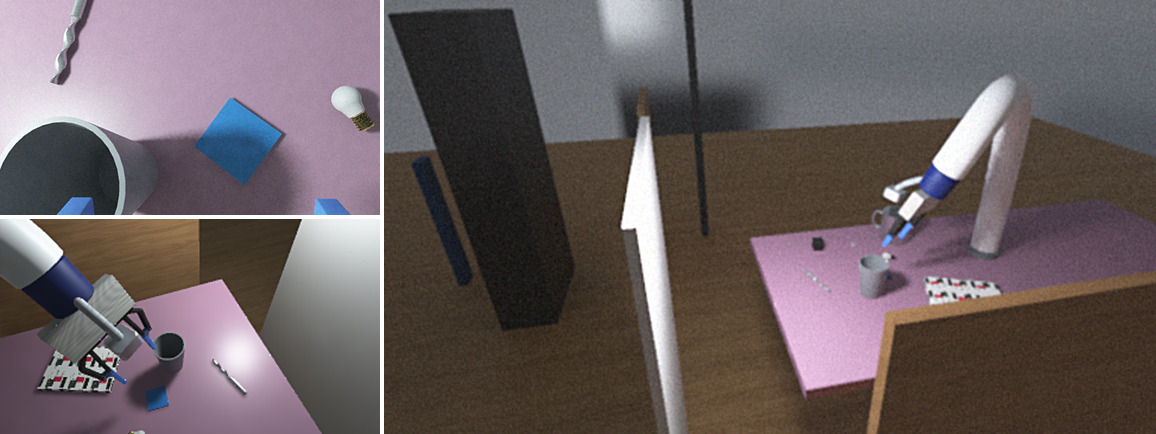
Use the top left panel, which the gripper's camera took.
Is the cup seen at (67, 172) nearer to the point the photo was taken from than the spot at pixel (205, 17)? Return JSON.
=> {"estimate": true}
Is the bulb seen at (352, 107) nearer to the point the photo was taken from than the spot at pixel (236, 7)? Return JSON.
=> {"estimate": true}
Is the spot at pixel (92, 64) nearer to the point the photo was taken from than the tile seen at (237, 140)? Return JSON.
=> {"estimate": false}
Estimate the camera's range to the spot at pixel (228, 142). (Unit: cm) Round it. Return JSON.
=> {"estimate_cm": 22}
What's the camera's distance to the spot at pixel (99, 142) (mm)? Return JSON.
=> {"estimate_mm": 210}
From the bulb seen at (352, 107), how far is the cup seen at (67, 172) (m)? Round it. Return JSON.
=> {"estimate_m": 0.20}
